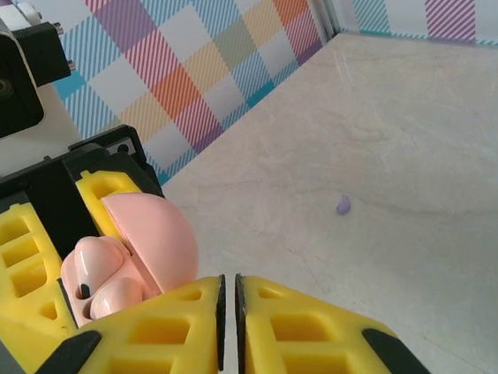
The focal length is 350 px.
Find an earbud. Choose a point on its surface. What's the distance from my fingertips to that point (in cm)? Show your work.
Where the fingertips would meet: pixel (228, 294), depth ≈ 9.3 cm
Earbud: pixel (122, 293), depth ≈ 9.0 cm
Ahead = object depth - fingertip depth = 9.0 - 9.3 = -0.3 cm
Right of the fingertips ≈ -2.8 cm
Down from the fingertips ≈ -0.1 cm
Straight-line distance = √(ahead² + right² + down²) = √((-0.3)² + (-2.8)² + (-0.1)²) = 2.8 cm
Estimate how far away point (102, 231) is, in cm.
12.7
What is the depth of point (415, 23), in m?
0.685
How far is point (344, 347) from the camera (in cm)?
5.7
